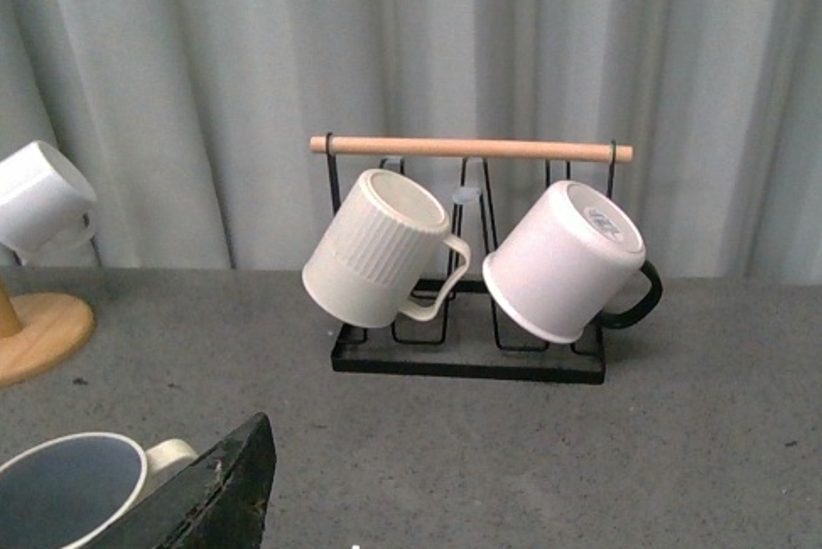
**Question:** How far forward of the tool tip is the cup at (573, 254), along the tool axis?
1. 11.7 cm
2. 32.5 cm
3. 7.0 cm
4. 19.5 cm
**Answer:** 2

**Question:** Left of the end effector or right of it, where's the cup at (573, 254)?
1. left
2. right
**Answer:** 2

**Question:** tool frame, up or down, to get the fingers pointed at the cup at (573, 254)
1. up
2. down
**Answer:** 2

